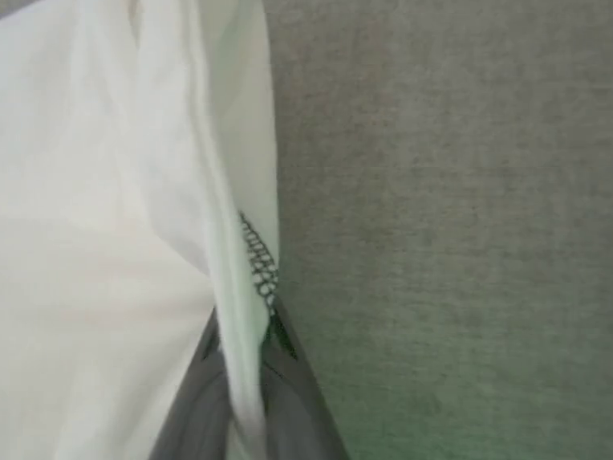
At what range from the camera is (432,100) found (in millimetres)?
110

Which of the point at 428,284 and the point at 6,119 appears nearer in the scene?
the point at 428,284

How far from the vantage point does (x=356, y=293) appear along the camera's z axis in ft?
0.335

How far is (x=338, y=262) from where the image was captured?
0.104 m

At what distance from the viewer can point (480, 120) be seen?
107 mm

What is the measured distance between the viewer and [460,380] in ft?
0.310

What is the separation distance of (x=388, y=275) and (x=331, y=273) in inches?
0.55

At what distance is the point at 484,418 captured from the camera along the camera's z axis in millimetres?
92

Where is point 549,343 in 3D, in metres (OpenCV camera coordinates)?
(0.053, 0.025, 0.094)

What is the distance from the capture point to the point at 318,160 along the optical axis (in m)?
0.111

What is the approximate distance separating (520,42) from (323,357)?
9.5 centimetres

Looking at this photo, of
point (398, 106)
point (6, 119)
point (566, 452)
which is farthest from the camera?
point (6, 119)

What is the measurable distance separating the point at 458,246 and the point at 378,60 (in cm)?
5.5

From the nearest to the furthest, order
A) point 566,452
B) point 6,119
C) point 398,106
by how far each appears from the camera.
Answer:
point 566,452
point 398,106
point 6,119

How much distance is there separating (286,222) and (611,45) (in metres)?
0.091

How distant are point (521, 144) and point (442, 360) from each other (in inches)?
2.20

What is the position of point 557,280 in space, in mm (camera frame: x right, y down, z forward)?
(56, 12, 96)

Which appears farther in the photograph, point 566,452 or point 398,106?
point 398,106

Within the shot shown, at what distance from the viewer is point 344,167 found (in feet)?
0.360

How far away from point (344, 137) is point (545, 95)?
4.9cm

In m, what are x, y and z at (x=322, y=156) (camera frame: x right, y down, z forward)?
(0.004, -0.020, 0.111)

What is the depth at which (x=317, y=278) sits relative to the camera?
10.4 centimetres
